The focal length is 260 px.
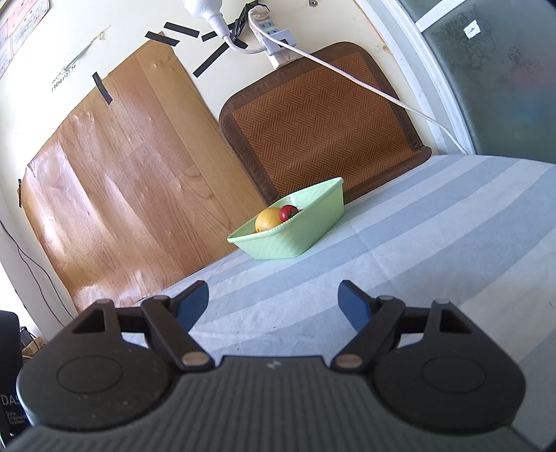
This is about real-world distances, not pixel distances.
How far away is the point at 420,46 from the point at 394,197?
33.4 centimetres

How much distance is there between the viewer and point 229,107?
1.610 ft

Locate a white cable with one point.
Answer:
(364, 85)

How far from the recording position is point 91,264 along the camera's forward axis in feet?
2.109

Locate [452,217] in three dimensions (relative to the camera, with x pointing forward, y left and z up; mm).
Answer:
(209, -175, 7)

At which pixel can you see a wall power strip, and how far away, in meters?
(276, 33), 0.409 meters

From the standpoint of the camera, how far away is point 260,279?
0.337 metres

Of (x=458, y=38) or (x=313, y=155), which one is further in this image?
(x=313, y=155)

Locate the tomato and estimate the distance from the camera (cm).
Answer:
(288,212), 33.0 cm

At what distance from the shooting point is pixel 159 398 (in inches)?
1.61

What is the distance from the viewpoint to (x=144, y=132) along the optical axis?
534 millimetres

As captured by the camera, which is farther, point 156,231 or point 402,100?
point 156,231

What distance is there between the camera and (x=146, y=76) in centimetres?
49.3

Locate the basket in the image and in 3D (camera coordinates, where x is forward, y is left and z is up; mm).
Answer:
(288, 239), at (333, -19, -20)

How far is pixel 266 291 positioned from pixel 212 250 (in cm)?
34.4

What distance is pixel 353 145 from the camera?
1.686ft

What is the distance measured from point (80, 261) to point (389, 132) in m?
0.930

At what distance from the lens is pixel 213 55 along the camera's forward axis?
485 mm

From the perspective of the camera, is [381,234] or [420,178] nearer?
[381,234]

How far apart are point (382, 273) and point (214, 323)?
19.3 cm

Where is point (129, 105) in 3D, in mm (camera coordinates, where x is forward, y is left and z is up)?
(514, 350, 289)
